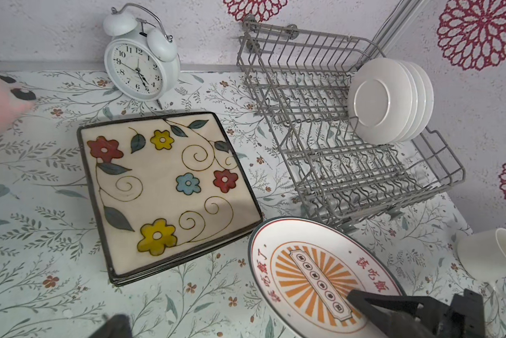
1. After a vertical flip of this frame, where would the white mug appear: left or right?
Right
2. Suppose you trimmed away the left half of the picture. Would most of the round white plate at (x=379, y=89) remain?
Yes
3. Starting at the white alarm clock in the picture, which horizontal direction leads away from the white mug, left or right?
Left
